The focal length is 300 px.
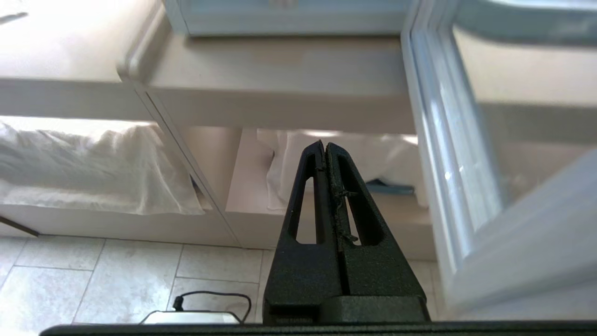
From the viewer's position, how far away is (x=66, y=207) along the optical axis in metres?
0.902

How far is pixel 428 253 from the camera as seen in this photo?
3.493 ft

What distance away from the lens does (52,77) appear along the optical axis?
1.449 ft

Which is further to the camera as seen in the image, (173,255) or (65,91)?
(173,255)

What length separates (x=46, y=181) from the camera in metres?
0.895

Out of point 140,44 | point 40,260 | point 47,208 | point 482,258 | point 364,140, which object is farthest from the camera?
point 40,260

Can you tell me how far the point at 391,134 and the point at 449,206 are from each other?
0.242 meters

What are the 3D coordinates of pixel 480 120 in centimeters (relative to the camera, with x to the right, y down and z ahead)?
(18.1, -4.7, 30.0)

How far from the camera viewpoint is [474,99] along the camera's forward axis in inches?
12.36

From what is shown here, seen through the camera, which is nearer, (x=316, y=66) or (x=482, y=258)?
(x=482, y=258)

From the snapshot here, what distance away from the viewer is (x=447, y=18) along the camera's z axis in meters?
0.357

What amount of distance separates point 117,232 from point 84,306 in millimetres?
295

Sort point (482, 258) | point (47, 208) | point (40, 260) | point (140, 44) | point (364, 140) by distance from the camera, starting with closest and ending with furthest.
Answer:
point (482, 258), point (140, 44), point (364, 140), point (47, 208), point (40, 260)

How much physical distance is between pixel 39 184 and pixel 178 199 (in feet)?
1.454

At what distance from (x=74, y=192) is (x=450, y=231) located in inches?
40.16

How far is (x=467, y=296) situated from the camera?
0.223m

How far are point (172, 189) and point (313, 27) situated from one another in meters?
0.598

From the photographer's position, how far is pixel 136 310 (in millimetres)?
1107

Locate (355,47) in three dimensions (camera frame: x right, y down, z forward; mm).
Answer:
(87, -185, 466)

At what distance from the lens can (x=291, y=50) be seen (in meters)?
0.464

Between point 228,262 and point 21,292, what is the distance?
31.03 inches

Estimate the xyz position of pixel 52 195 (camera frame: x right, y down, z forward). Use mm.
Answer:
(-736, 84, 895)
